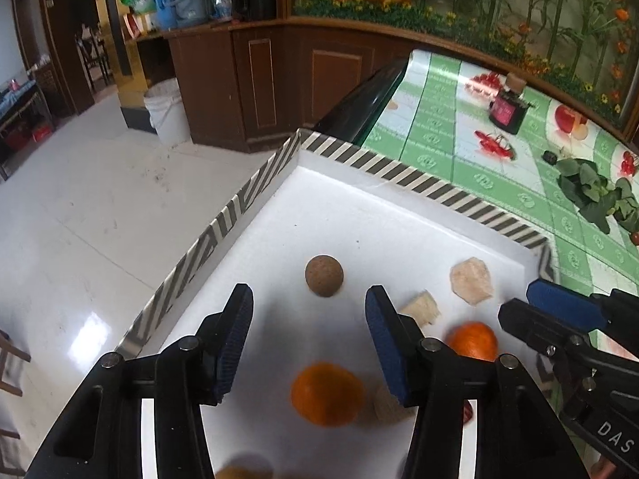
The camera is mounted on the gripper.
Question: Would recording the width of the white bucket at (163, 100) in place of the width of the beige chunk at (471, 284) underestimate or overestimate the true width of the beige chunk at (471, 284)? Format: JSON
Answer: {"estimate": "overestimate"}

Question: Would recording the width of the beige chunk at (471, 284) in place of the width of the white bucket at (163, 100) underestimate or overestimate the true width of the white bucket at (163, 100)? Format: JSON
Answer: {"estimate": "underestimate"}

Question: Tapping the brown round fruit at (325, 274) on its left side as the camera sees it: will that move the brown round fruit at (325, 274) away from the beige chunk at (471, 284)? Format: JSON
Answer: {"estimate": "no"}

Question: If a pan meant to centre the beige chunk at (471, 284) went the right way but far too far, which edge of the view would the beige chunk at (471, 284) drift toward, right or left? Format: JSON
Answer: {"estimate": "left"}

